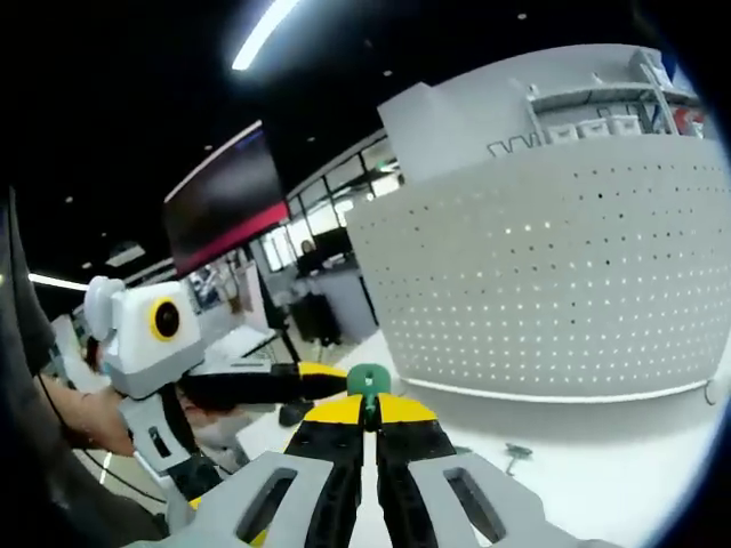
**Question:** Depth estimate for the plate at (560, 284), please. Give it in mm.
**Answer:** 231 mm.

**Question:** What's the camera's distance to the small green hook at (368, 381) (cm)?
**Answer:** 12.7 cm.

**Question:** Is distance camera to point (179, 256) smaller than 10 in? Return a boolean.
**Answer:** False

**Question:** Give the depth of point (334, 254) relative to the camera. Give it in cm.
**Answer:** 306.3 cm.

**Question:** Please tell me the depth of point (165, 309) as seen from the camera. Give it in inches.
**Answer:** 4.2 in.

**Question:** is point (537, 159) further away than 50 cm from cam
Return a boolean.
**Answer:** False

